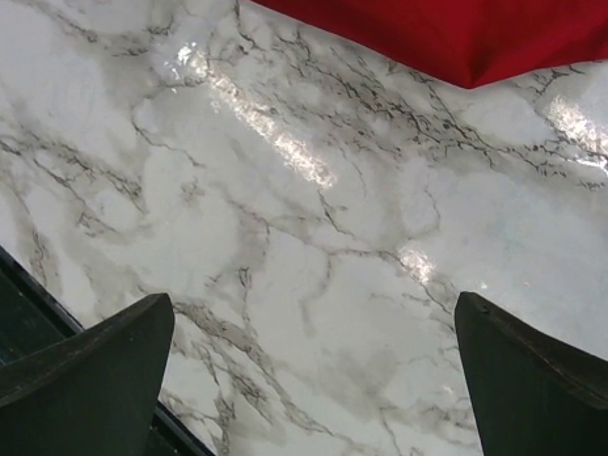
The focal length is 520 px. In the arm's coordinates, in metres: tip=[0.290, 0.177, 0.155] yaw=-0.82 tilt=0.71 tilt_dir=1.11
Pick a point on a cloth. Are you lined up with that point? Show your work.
Cloth: at (473, 1)
Going straight down, the gripper lands at: (396, 218)
Error right in the image ~ 0.037 m
Error up in the image ~ 0.105 m
Image right, in the arm's axes = (cos(yaw), sin(yaw)) = (cos(-0.82), sin(-0.82)) = (0.682, -0.731)
Image up, in the arm's axes = (-sin(yaw), cos(yaw)) = (0.731, 0.682)
Move = error right * image right + error up * image up = 0.037 * (0.682, -0.731) + 0.105 * (0.731, 0.682) = (0.102, 0.045) m
Goal = tip + move = (0.290, 0.177) + (0.102, 0.045) = (0.392, 0.222) m
Length of the move = sqrt(0.102**2 + 0.045**2) = 0.111 m
Lined up (within 0.02 m)? 0.111 >= 0.02, so no
